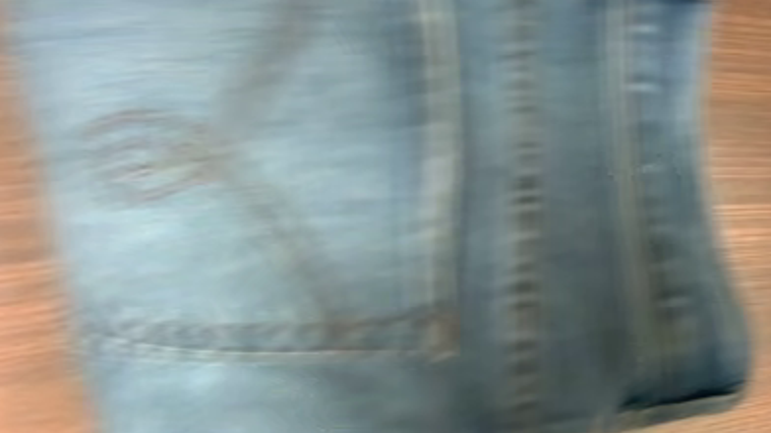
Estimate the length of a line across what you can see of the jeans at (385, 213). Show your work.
Actual size ≈ 27.4 cm
Edge pixels: (56, 247), (703, 181)
Size in pixels = √((703 − 56)² + (247 − 181)²) = 650 px
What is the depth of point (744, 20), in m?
0.31
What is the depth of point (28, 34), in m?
0.20
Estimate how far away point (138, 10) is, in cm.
21.1
